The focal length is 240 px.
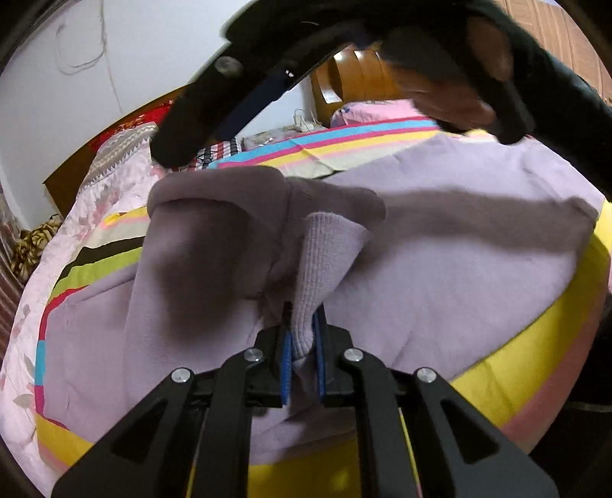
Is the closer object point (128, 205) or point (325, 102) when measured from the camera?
point (128, 205)

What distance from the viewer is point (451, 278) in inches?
6.22

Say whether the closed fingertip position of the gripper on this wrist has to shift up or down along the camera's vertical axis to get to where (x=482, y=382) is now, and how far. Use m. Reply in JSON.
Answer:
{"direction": "down", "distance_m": 0.048}

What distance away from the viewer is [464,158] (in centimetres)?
28.7

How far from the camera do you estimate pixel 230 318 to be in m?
0.134

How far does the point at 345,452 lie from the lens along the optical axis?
0.294ft

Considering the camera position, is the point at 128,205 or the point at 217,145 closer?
the point at 128,205

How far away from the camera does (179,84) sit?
1039 millimetres

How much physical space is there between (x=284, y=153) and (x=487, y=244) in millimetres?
367

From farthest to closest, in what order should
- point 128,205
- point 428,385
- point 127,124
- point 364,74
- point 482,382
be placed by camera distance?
1. point 364,74
2. point 127,124
3. point 128,205
4. point 482,382
5. point 428,385

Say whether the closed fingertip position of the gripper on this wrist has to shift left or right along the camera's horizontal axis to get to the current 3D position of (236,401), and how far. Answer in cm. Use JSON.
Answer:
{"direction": "left", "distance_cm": 1.9}

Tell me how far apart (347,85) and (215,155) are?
3.145 feet

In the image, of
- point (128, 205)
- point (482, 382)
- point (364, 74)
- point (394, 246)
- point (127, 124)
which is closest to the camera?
point (482, 382)

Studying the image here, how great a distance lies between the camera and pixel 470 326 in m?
0.130

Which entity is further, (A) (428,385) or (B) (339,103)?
(B) (339,103)

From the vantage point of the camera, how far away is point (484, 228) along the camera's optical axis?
18.7cm

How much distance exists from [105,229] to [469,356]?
504 mm

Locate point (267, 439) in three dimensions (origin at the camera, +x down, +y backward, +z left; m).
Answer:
(0.097, -0.093, 0.020)

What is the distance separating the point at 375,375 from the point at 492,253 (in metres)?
0.185

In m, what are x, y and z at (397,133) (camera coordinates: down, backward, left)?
(-0.256, -0.437, -0.200)

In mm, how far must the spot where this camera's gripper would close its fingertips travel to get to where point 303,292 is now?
27

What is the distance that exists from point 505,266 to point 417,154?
199 millimetres

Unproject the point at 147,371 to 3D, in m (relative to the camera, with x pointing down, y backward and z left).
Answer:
(0.073, -0.108, 0.097)

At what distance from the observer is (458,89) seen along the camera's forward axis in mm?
86

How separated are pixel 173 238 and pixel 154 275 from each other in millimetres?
29

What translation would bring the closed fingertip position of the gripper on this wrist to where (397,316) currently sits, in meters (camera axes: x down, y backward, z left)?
(0.006, -0.008, -0.059)

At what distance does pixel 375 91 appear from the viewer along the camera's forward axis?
1326 millimetres
